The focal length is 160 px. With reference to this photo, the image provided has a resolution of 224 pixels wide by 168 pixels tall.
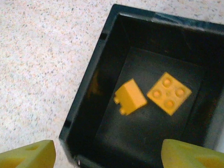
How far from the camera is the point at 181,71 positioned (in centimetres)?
20.1

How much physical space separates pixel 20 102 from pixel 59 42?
4.72 inches

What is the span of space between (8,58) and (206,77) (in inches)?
12.43

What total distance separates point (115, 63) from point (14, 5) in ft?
0.85

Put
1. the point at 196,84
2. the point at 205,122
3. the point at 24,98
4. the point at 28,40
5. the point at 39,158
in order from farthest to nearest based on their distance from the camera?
the point at 28,40, the point at 24,98, the point at 196,84, the point at 205,122, the point at 39,158

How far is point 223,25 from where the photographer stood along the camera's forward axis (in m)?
0.13

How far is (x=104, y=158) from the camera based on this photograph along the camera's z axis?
0.19 m

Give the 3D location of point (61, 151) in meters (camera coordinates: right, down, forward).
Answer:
(-0.073, 0.098, 0.228)

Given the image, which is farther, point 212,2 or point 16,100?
point 16,100

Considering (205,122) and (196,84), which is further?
(196,84)

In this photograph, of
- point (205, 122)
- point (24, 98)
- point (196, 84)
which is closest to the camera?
point (205, 122)

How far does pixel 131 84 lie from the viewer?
0.18 meters

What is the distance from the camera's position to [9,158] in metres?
0.07

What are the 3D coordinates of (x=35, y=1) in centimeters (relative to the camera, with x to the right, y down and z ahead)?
(-14.3, -15.2, 29.3)

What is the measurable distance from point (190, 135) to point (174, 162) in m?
0.10

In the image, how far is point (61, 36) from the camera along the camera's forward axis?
26.3 cm

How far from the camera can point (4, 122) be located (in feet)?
0.87

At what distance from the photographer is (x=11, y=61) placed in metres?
0.28

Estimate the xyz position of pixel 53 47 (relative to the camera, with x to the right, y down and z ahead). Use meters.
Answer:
(-0.097, -0.061, 0.264)

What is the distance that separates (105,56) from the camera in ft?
0.52

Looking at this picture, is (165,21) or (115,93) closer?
(165,21)

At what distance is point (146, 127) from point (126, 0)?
0.18 m

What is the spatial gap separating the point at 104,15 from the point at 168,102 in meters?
0.17
